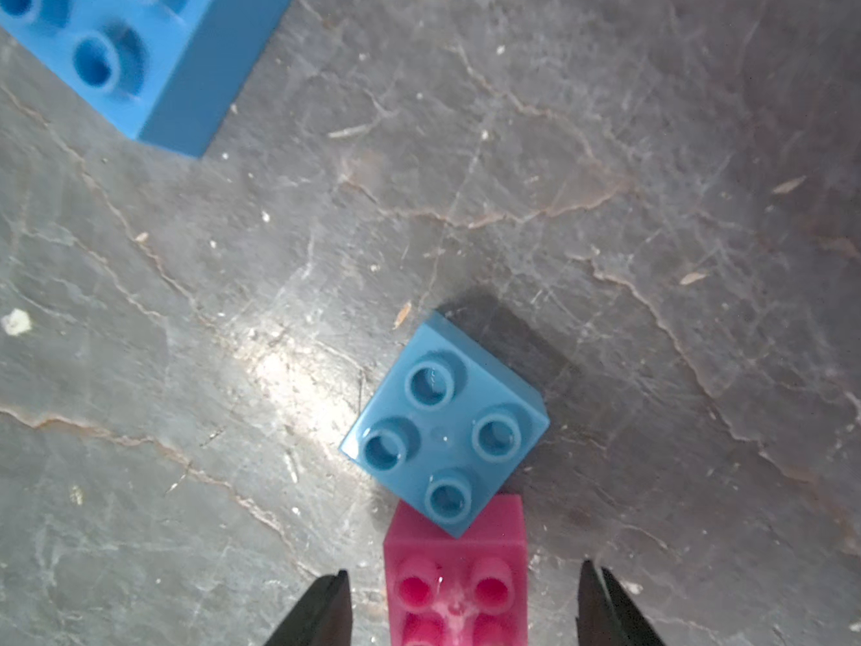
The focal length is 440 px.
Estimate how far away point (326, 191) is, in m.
0.100
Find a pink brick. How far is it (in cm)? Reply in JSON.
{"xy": [455, 580], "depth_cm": 9.2}
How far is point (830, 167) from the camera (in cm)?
9.1
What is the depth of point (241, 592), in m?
0.126
